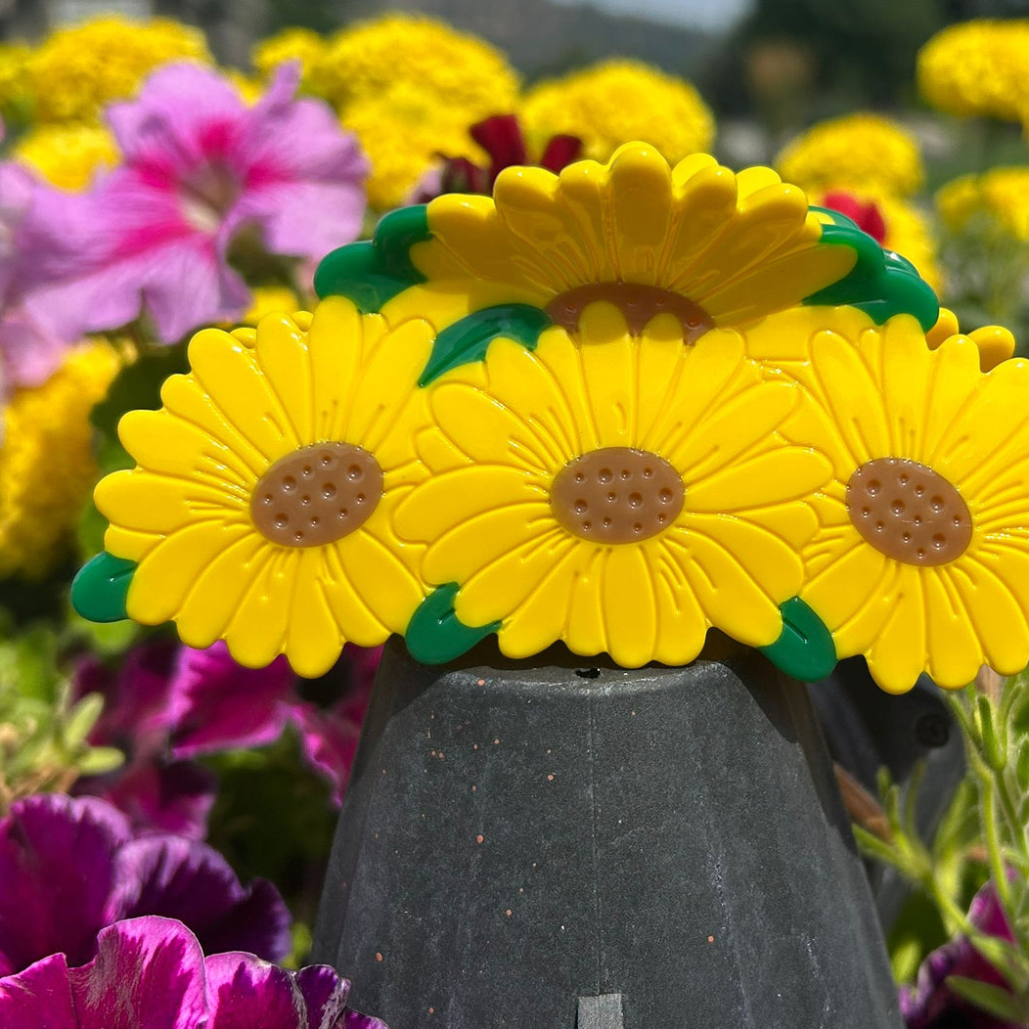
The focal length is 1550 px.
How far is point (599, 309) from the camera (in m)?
0.16
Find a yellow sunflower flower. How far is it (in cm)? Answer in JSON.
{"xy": [625, 245], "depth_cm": 15.6}
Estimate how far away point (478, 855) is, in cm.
15.9
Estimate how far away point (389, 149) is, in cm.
27.4
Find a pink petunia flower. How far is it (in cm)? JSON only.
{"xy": [190, 206], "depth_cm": 23.3}
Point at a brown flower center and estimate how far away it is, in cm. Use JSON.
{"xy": [631, 307], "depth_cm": 16.3}
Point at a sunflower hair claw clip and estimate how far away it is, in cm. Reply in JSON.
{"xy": [610, 448], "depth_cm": 16.1}
